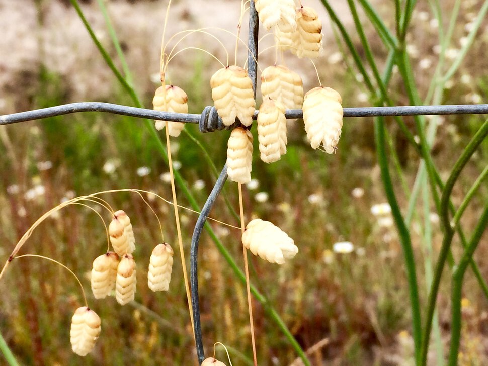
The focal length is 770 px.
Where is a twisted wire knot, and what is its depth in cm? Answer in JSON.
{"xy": [213, 121], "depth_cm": 16.4}
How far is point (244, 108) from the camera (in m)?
0.151
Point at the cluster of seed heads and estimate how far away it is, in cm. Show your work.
Position in the image: (117, 279)
Endpoints: (72, 349), (163, 243)
Size in pixels = sqrt((163 - 72)**2 + (349 - 243)**2) = 140 px
Real size ~ 3.2 cm
Distance from the camera = focal length * real size / size in pixels = 770 * 3.2 / 140 = 17.6 cm
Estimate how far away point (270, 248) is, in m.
0.151
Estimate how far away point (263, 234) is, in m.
0.155
